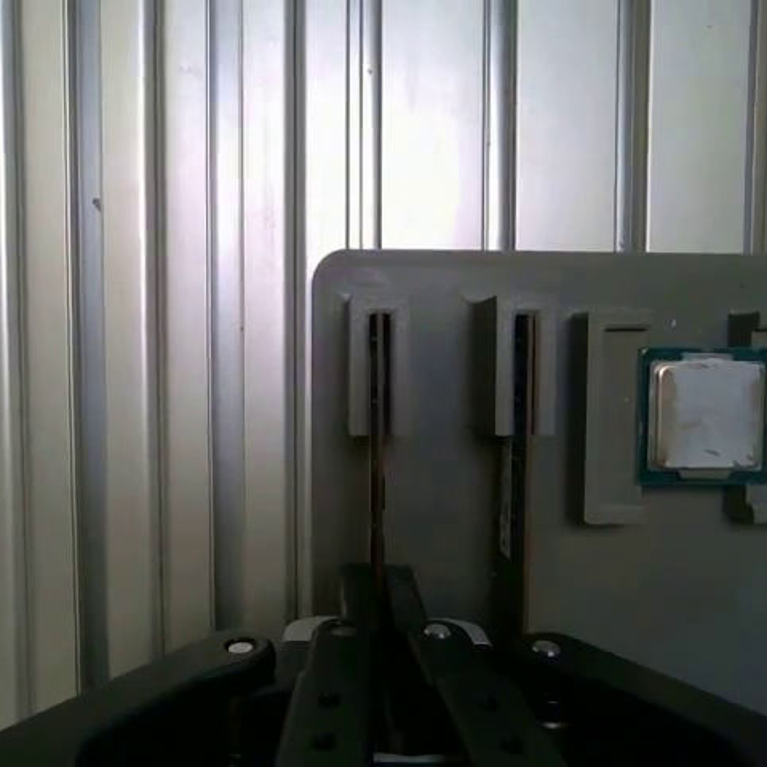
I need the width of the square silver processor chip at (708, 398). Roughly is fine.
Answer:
about 3 centimeters
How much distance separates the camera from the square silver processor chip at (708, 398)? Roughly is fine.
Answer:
about 17 centimeters
